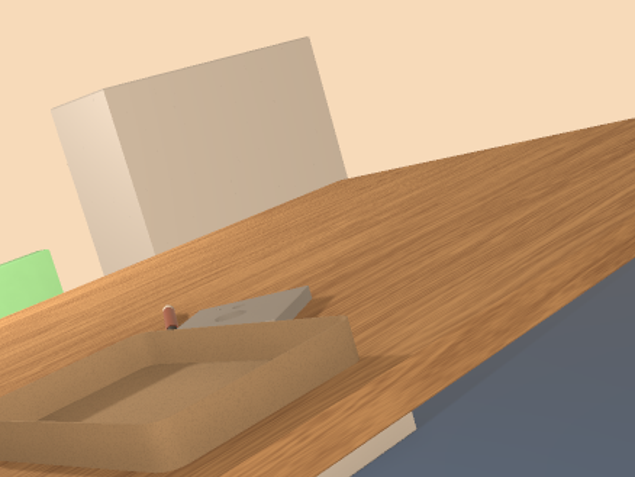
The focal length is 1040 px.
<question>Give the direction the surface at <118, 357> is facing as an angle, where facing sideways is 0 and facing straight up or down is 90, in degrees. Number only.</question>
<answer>0</answer>
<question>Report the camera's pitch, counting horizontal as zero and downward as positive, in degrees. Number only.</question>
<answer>8</answer>
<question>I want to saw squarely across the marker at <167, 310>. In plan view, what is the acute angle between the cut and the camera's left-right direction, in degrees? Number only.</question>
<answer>8</answer>
